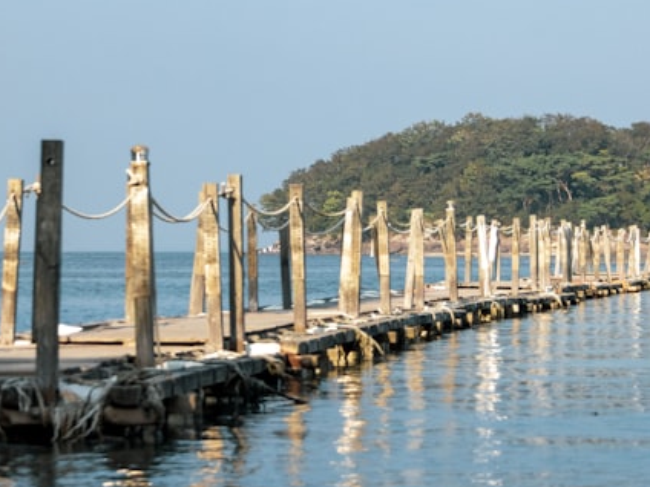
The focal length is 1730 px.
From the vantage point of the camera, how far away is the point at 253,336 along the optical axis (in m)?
24.0

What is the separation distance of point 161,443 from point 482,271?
27.3 m

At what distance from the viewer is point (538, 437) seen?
1806cm

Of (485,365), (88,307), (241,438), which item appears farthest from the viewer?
(88,307)

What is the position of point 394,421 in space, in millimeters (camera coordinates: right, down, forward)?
(787, 2016, 19464)

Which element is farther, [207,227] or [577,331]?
[577,331]

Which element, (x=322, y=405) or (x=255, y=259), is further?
(x=255, y=259)

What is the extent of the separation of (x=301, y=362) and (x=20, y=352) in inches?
179

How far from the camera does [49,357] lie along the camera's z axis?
15.6m

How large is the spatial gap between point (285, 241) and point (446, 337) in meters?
3.83

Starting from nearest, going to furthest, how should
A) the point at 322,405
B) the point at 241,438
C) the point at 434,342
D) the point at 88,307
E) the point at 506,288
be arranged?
the point at 241,438 → the point at 322,405 → the point at 434,342 → the point at 506,288 → the point at 88,307

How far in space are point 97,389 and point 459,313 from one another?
21696 mm

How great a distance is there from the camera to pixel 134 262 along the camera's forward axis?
17772 millimetres

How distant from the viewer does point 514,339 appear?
35.2 metres

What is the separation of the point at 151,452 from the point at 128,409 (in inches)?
18.5

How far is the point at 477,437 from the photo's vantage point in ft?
59.4

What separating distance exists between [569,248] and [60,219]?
45.3m

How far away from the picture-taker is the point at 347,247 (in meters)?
29.6

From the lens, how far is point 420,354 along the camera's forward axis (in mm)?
30299

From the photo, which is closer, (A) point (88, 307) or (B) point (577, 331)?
(B) point (577, 331)

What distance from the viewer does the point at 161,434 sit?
17.1m

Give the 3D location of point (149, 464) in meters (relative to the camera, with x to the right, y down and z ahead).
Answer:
(-1.56, 1.98, 15.41)

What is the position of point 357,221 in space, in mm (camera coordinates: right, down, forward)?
(567, -381, 29667)
